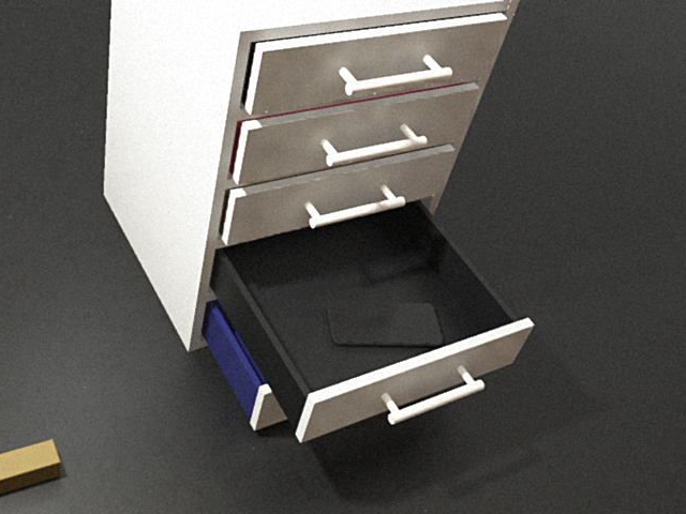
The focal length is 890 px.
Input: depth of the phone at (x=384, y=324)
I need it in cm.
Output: Roughly 110.7cm from the viewpoint.
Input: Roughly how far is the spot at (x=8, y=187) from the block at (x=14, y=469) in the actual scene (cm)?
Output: Estimated: 48.6cm.
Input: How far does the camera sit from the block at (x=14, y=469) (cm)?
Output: 96.2cm or so.
